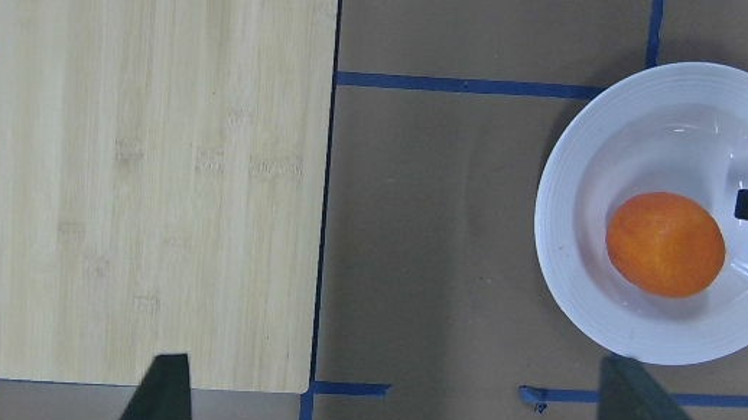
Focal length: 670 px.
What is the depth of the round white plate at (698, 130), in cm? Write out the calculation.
Actual span: about 22.1 cm
Edges: (663, 65), (663, 362)
Apparent span = 362 - 65 = 297 px
Depth = focal length * actual span / apparent span = 670 * 22.1 / 297 = 49.9 cm
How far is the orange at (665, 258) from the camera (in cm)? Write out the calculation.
Actual span: about 7.3 cm
Edges: (665, 192), (665, 296)
Apparent span = 296 - 192 = 104 px
Depth = focal length * actual span / apparent span = 670 * 7.3 / 104 = 47.0 cm
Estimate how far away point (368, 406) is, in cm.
52.3
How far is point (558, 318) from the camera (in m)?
0.52
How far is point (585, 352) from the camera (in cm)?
52.8
